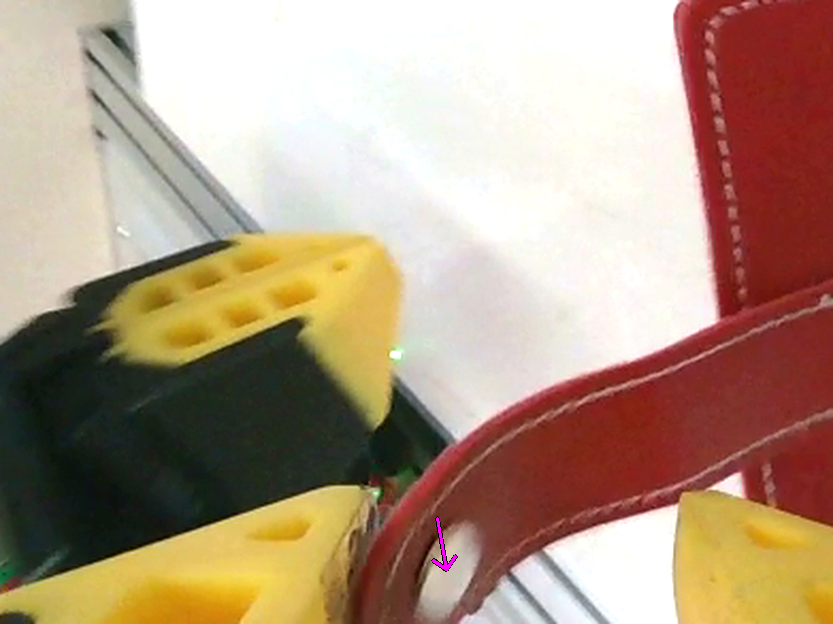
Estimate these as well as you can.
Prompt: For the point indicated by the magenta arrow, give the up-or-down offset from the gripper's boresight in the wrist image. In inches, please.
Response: Down 0.2 inches

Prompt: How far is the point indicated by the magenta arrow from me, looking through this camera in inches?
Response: 3.8 inches

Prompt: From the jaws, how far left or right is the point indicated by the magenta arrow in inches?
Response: Left 0.4 inches

